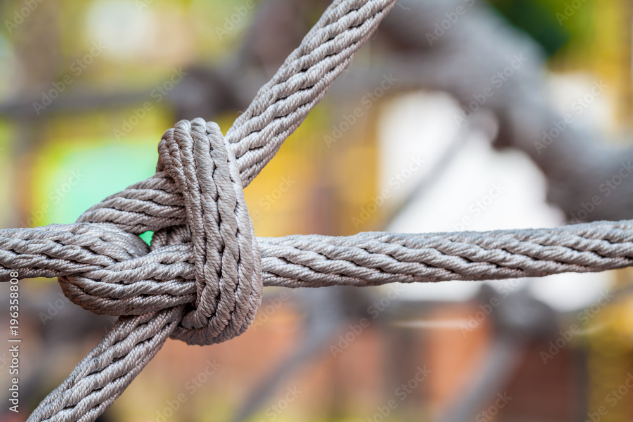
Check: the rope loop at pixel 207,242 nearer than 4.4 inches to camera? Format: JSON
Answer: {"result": false}
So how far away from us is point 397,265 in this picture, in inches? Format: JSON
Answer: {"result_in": 7.5}
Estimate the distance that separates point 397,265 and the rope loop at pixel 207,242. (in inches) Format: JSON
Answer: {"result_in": 2.5}
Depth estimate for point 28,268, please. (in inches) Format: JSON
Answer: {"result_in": 7.0}
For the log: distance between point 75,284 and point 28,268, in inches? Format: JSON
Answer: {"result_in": 0.6}
